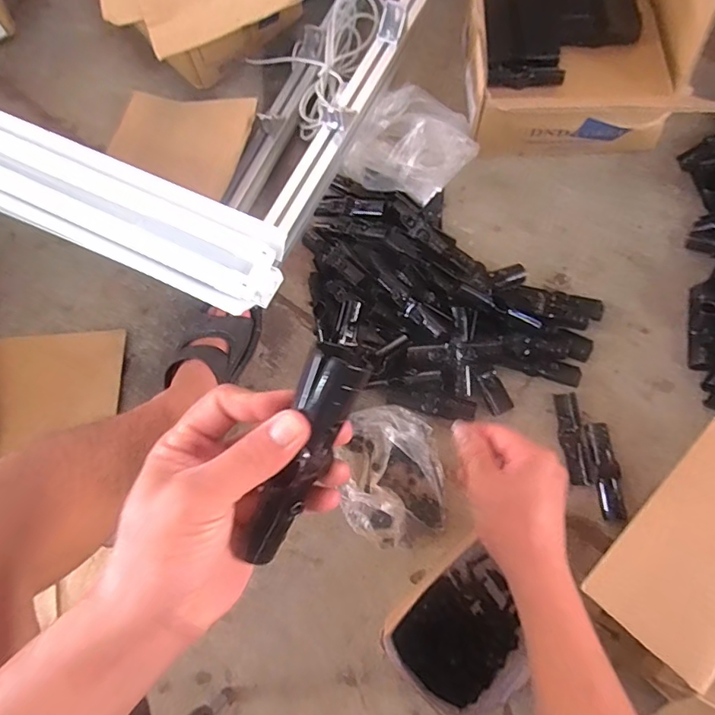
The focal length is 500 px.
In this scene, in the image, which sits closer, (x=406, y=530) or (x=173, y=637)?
(x=173, y=637)

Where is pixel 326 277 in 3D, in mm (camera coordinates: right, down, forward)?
(-49, -129, 794)

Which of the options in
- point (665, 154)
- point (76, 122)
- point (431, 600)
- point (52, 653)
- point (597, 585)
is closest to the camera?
point (52, 653)

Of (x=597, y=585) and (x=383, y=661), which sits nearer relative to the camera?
(x=597, y=585)

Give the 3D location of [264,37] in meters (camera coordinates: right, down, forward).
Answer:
(-0.187, -0.641, 0.994)

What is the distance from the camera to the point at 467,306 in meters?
0.724

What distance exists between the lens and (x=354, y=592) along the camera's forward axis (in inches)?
26.52

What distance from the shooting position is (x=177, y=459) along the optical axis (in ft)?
0.896

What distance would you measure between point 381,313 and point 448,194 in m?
0.270

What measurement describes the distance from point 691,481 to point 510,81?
659mm

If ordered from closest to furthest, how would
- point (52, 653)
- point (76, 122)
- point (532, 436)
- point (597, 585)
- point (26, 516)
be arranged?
point (52, 653) < point (26, 516) < point (597, 585) < point (532, 436) < point (76, 122)

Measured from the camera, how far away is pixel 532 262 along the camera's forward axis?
0.811 metres

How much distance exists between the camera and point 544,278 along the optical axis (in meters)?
0.802

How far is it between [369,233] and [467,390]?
1.003 feet

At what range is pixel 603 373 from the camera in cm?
74.5

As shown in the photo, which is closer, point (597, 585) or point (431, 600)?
point (597, 585)

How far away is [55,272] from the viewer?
0.850 meters

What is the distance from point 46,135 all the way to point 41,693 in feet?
3.021

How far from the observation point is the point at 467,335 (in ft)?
2.370

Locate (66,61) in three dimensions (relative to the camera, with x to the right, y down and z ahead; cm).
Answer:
(-61.7, -62.9, 105.2)

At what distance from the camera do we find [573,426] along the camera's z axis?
0.708 m

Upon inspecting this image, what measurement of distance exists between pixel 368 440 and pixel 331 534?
140mm

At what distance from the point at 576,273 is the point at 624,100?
26.9 centimetres
